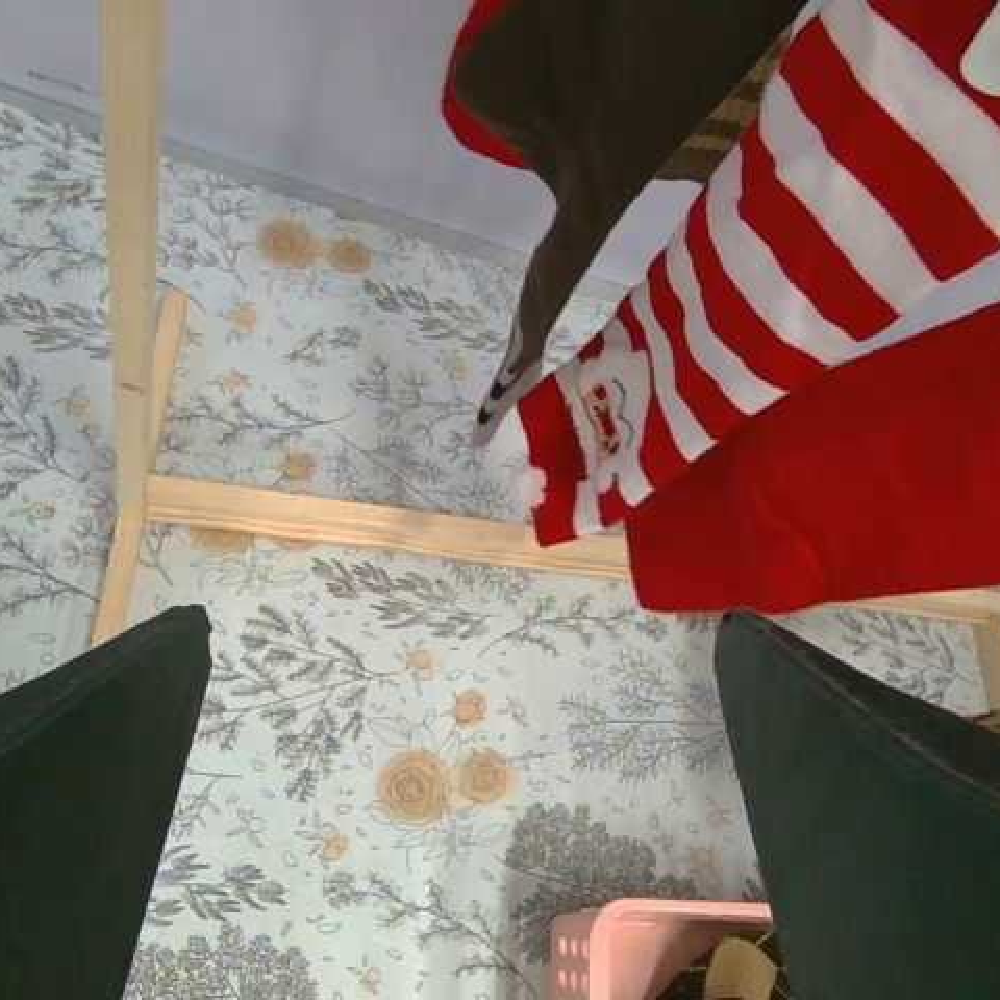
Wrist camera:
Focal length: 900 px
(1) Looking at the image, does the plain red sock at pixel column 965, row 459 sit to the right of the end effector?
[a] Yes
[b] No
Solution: [a]
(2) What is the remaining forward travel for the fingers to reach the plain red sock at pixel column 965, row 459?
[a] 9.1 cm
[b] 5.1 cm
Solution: [a]
